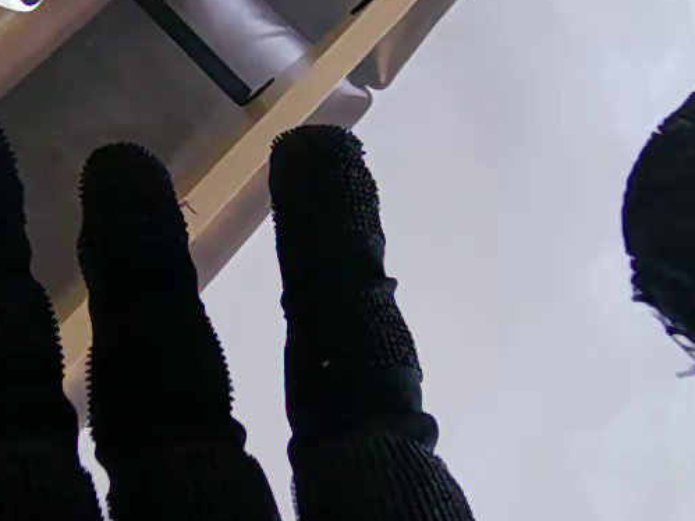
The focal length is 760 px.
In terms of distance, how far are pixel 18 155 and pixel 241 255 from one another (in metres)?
0.162

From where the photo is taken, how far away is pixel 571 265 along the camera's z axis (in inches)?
23.68

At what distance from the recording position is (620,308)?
2.006ft

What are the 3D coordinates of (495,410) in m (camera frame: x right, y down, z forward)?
(0.090, 0.096, 0.554)

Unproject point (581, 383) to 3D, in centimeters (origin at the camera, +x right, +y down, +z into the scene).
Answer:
(15.1, 8.1, 58.5)

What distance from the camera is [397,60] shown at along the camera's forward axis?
0.574 meters

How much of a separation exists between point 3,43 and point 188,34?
123 mm

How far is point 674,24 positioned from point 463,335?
1.111 ft

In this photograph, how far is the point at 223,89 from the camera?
49.4 centimetres

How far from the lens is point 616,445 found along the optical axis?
23.10 inches

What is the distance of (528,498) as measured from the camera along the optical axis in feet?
1.807

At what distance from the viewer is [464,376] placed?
0.549 m

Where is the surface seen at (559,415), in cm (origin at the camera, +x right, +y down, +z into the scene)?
(13.3, 10.1, 57.3)

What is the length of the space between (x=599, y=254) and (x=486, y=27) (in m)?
0.187

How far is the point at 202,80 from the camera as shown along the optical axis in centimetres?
51.9

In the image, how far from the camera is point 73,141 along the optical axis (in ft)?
1.563

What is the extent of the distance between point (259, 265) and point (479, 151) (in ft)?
0.615
